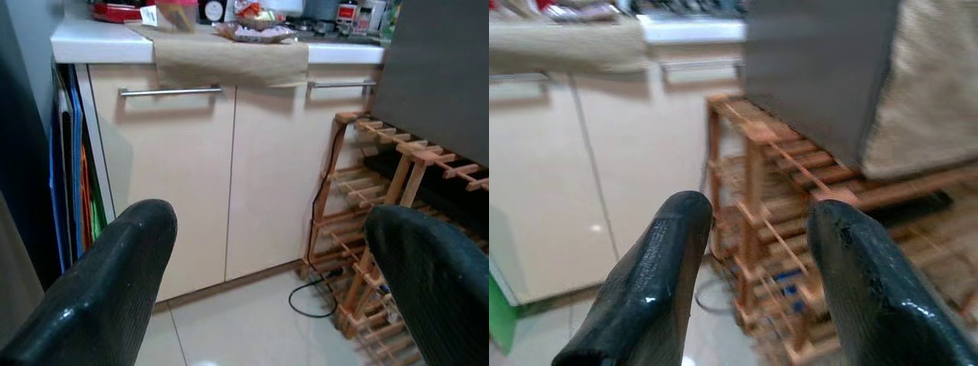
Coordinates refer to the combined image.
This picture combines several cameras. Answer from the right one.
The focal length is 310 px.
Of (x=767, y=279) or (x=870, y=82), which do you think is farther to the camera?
(x=767, y=279)

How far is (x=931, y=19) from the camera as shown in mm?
319

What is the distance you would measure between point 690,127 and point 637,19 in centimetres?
27.1

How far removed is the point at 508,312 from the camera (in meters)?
0.859

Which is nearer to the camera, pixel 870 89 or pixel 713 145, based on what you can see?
pixel 870 89

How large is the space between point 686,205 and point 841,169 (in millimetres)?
415

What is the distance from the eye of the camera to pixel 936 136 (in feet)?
1.346

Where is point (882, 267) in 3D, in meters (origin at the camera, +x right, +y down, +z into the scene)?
(0.030, 0.017, 0.063)

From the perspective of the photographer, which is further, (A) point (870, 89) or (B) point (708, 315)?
(B) point (708, 315)

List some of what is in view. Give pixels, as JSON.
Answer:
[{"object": "wooden rack", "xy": [773, 175]}]

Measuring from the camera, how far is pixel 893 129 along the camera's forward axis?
0.382 meters

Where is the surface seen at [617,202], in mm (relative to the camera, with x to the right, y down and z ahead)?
(-308, 57, 818)

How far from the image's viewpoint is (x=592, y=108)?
2.222 ft

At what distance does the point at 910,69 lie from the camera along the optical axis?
342mm

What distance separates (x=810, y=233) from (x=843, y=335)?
35 mm

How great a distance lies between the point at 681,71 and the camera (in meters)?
0.715

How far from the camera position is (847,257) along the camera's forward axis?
73 mm

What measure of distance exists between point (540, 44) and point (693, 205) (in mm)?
649
